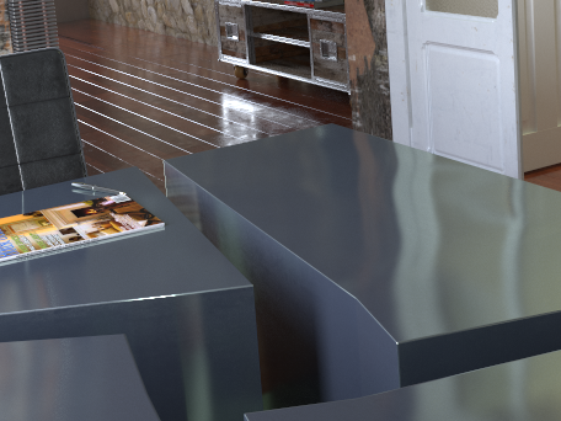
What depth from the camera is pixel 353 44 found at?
4.04m

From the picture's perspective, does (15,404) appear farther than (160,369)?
No

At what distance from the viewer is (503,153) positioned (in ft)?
11.4

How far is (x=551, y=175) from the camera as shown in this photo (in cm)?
426

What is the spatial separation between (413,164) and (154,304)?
750mm

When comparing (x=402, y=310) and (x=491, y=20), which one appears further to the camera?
(x=491, y=20)

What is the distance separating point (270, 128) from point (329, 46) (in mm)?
555

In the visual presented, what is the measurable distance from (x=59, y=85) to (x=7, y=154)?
7.3 inches

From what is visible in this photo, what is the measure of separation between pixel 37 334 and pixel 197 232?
0.37m

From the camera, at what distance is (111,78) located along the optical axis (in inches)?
269

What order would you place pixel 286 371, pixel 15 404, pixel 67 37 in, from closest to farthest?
pixel 15 404, pixel 286 371, pixel 67 37

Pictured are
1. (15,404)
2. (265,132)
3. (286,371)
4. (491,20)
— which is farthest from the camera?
(265,132)

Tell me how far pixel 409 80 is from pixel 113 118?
2.35 m

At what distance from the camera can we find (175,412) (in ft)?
5.52

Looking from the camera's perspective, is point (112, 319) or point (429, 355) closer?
point (429, 355)

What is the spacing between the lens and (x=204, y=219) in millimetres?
2149

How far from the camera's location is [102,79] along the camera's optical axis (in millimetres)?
6812

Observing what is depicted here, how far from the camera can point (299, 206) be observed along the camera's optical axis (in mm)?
1981

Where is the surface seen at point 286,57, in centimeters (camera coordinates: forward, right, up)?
(630, 3, 89)

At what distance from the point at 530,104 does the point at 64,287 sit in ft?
9.50

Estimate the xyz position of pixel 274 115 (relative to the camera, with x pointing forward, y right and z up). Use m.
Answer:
(5.53, -0.03, 0.48)

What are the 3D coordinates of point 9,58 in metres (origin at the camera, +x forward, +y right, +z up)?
(2.26, -0.57, 0.32)

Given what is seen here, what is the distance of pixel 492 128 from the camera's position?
3483mm
